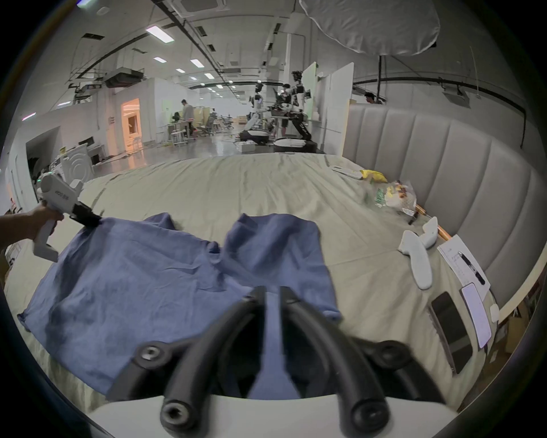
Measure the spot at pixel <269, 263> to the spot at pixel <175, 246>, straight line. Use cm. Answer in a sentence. It comes to 17 centimeters.
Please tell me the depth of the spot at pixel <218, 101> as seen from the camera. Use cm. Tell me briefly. Looks like 525 centimeters.
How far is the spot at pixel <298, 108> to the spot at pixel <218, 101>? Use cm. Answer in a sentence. My estimate is 523 centimeters.
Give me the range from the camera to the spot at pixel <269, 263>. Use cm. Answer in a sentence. I'd say 24 centimeters.
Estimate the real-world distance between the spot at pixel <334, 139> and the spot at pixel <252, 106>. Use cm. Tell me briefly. Approximately 205 centimeters.
